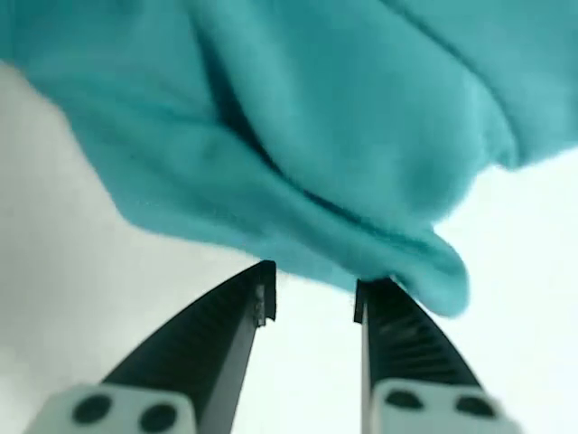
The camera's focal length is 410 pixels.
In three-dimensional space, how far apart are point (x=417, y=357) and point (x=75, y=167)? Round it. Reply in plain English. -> approx 11 cm
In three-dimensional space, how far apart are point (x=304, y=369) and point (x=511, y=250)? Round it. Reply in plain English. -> approx 9 cm
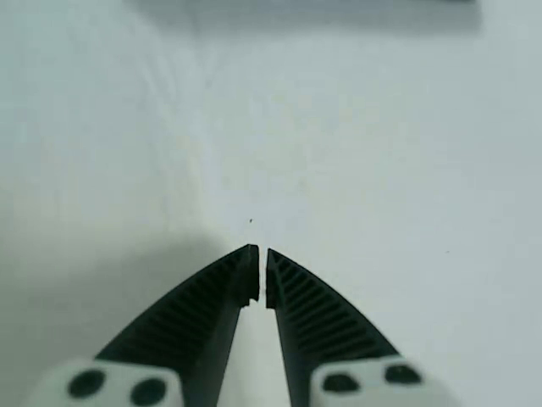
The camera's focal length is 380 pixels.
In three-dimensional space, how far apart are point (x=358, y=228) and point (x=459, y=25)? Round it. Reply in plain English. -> approx 11 cm
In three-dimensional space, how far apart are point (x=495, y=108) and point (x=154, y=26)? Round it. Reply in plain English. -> approx 16 cm
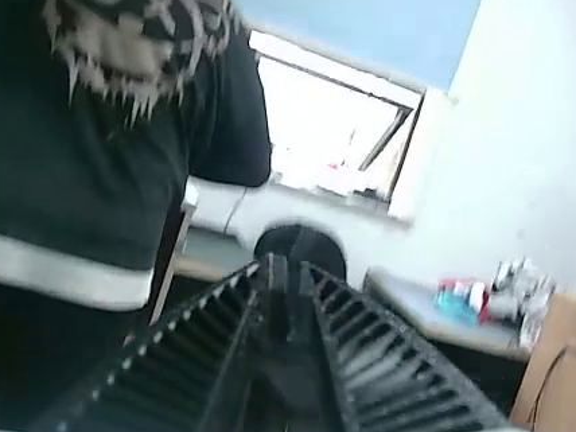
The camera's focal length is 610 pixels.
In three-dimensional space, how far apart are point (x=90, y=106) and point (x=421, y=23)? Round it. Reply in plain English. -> approx 175 cm
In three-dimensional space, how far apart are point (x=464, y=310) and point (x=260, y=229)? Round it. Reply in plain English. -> approx 82 cm
